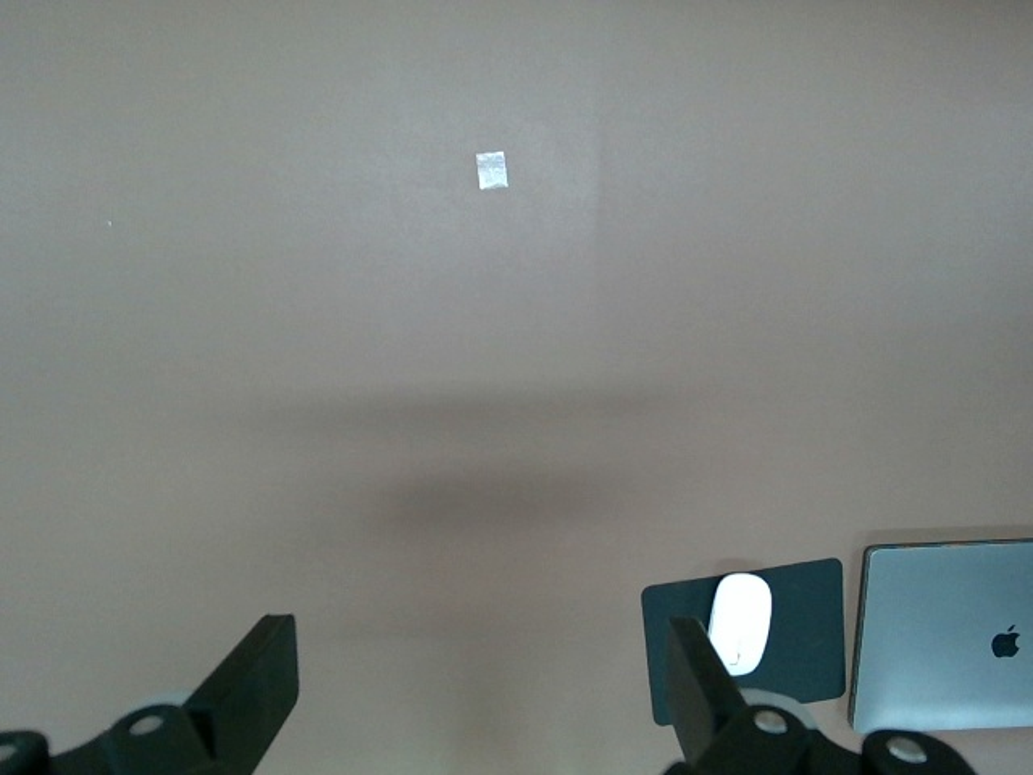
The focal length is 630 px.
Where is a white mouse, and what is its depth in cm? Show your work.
Location: (740, 614)
Endpoints: (711, 621), (769, 627)
Apparent size = √((769 - 711)² + (627 - 621)²) = 58 px
Physical size ≈ 6.0 cm
Depth = focal length · physical size / apparent size = 630 · 6.0 / 58 = 65.2 cm
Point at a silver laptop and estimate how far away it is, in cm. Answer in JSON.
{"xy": [945, 612], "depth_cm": 64.2}
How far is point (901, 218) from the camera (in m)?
0.564
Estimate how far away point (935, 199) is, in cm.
56.1
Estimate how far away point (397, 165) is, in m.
0.534
